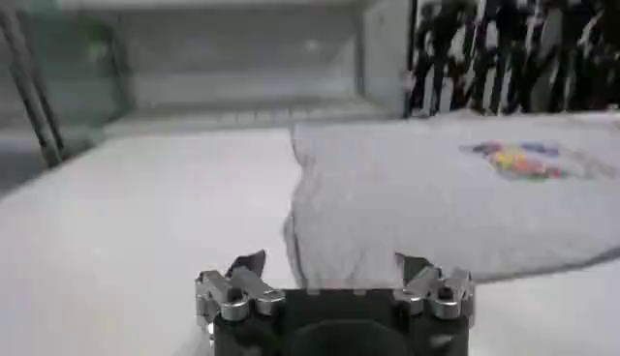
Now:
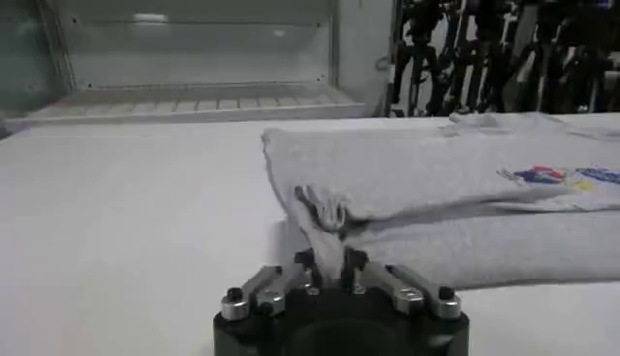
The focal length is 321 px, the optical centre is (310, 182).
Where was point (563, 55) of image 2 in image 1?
[594, 54]
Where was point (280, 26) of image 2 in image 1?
[310, 43]
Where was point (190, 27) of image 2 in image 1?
[231, 48]
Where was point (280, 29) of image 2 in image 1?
[310, 45]
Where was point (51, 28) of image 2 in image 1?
[120, 55]
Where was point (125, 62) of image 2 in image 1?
[177, 80]
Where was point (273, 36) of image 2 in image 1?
[304, 51]
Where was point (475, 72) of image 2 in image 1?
[498, 76]
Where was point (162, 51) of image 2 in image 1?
[207, 70]
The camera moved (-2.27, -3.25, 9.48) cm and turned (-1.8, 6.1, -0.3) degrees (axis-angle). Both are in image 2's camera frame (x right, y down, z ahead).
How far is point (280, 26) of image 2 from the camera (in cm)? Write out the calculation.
In image 1: (310, 43)
Lens distortion: small
Without the rotation = (310, 43) rotated by (1.8, -6.1, 0.3) degrees = (276, 30)
Parallax in x = 276 - 280 = -4 px, too small to triangulate
Depth ≈ 115.5 cm
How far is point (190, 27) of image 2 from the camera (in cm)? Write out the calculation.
In image 1: (231, 48)
Lens distortion: small
Without the rotation = (231, 48) rotated by (1.8, -6.1, 0.3) degrees = (193, 31)
Parallax in y = 31 - 27 = 4 px, too small to triangulate
Depth ≈ 108.9 cm
